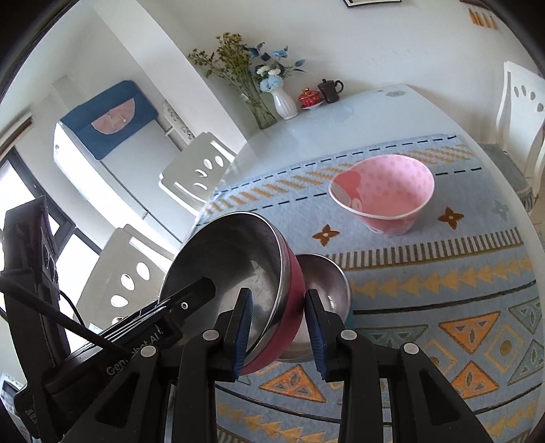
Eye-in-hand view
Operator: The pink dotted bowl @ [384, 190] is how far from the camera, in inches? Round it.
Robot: Depth: 12 inches.
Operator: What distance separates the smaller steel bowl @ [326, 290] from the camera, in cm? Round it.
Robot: I'd estimate 22 centimeters.
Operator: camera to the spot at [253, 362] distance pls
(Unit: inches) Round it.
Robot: Roughly 4 inches from the viewpoint.
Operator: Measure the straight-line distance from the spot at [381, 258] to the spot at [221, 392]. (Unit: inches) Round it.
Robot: About 11 inches, straight-line.
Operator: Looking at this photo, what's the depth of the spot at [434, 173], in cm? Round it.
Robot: About 28 centimeters from the camera.
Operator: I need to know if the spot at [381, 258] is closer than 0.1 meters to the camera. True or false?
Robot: false
